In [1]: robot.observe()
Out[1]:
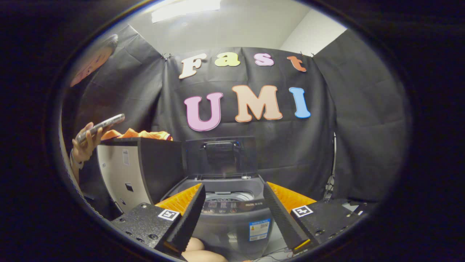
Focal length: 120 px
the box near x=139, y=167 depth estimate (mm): 242
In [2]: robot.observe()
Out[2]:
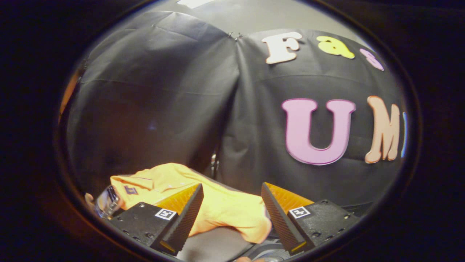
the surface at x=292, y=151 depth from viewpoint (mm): 424
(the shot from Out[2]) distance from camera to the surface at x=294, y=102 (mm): 421
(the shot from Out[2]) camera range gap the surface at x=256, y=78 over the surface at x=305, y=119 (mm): 167
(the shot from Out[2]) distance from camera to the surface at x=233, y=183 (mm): 651
